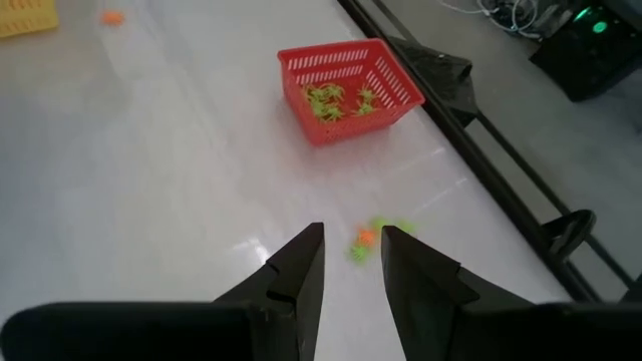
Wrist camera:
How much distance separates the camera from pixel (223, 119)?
Around 37.1 centimetres.
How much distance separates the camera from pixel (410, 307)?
Around 7.8 centimetres.
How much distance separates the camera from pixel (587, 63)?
Around 209.1 centimetres.
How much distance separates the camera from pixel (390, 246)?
Around 9.1 centimetres.
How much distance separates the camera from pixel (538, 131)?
Around 192.1 centimetres.
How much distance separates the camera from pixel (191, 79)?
Around 38.7 centimetres.
